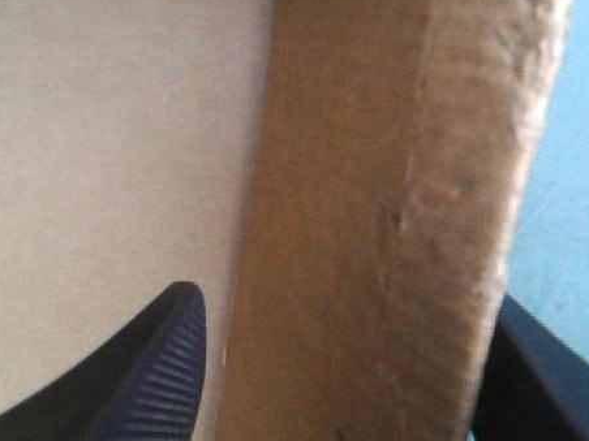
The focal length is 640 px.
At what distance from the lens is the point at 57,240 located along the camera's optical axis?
20.2cm

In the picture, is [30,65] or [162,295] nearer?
[162,295]

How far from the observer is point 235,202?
196mm

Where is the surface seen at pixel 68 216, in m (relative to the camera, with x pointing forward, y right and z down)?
(0.201, -0.068, -0.002)

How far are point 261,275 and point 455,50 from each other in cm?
9.9

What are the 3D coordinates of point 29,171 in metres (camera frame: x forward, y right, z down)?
(0.198, -0.079, -0.015)

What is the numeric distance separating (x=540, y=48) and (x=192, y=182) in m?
0.128

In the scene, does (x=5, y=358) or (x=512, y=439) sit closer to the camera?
(x=512, y=439)

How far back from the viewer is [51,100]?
0.634ft

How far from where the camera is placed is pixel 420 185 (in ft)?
0.349

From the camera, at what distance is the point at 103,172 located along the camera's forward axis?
0.646 feet

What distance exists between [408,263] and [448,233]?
1.1 cm

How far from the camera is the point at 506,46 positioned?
0.089 meters

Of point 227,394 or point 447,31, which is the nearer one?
point 447,31

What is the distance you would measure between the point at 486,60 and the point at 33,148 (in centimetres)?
14.9

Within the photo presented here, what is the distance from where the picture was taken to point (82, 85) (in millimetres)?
192

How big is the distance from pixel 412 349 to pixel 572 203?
0.107 metres

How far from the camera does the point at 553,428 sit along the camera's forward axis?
82 millimetres

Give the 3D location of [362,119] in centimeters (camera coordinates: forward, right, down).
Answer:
(12.5, 1.3, -2.0)

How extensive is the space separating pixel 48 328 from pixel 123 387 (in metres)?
0.134

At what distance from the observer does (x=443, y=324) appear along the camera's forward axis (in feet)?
0.337
